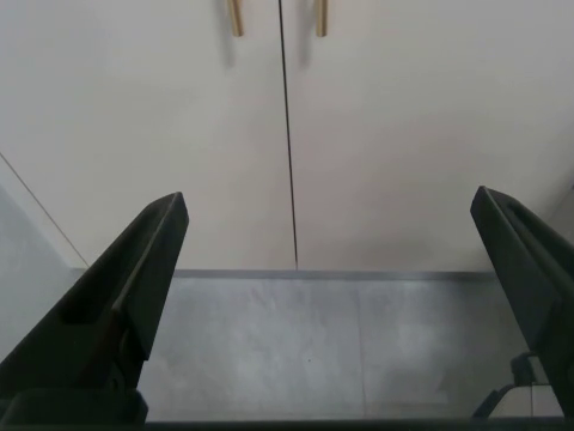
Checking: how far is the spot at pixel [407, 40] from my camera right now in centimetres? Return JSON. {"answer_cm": 35.5}
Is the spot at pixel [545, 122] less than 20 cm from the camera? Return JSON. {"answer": false}
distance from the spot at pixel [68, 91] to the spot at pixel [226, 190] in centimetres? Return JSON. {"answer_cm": 20.2}
